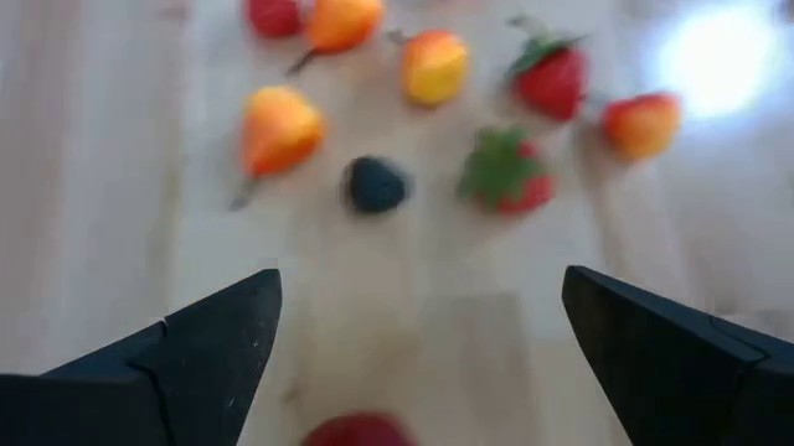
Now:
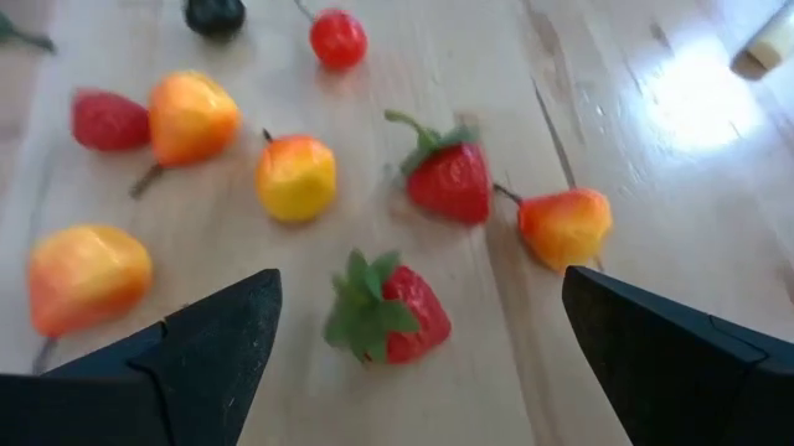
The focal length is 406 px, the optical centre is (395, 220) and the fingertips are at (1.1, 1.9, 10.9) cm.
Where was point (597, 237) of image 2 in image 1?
[668, 132]
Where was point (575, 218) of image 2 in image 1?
[653, 116]
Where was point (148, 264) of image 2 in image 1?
[318, 126]
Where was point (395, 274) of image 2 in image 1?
[520, 144]
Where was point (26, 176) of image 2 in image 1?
[201, 54]
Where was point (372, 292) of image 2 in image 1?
[512, 152]
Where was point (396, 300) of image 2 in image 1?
[522, 163]
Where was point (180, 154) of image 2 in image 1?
[334, 41]
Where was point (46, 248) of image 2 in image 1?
[255, 102]
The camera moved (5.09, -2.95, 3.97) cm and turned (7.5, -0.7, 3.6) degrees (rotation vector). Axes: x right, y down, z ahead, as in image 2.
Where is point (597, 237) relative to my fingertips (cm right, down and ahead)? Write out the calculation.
Same point in image 1: (668, 132)
Lens distortion: small
Corrected for the turn = (668, 132) rotated by (-7.5, 0.7, -3.6) degrees = (665, 169)
Parallax in x = 665 - 597 = 68 px
Pixels from centre = 665 - 395 = 270 px
Depth = (focal length × move right - pixels from centre × move ahead) / parallax = (406 × 5.09 - 270 × 3.97) / 68 = (2066.54 - 1071.9) / 68 = 994.64 / 68 = 14.6 cm
Right of the camera = (x - centre x) × depth / focal length = (597 - 395) × 14.6 / 406 = 7.3 cm
Down from the camera = (y - centre y) × depth / focal length = (237 - 220) × 14.6 / 406 = 0.6 cm
From the fingertips = (right, down, depth) - fingertips = (7.3, 0.6, 14.6) - (1.1, 1.9, 10.9) = (6.2, -1.3, 3.7) cm
Between the fingers? no
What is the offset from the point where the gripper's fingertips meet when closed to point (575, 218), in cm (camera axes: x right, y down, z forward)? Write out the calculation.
Same point in image 1: (653, 116)
Lens distortion: small
Corrected for the turn = (653, 116) rotated by (-7.5, 0.7, -3.6) degrees = (648, 155)
Parallax in x = 648 - 575 = 73 px
Pixels from centre = 648 - 395 = 253 px
Depth = (focal length × move right - pixels from centre × move ahead) / parallax = (406 × 5.09 - 253 × 3.97) / 73 = (2066.54 - 1004.41) / 73 = 1062.13 / 73 = 14.5 cm
Right of the camera = (x - centre x) × depth / focal length = (575 - 395) × 14.5 / 406 = 6.4 cm
Down from the camera = (y - centre y) × depth / focal length = (218 - 220) × 14.5 / 406 = -0.1 cm
From the fingertips = (right, down, depth) - fingertips = (6.4, -0.1, 14.5) - (1.1, 1.9, 10.9) = (5.3, -2.0, 3.6) cm
Between the fingers? no
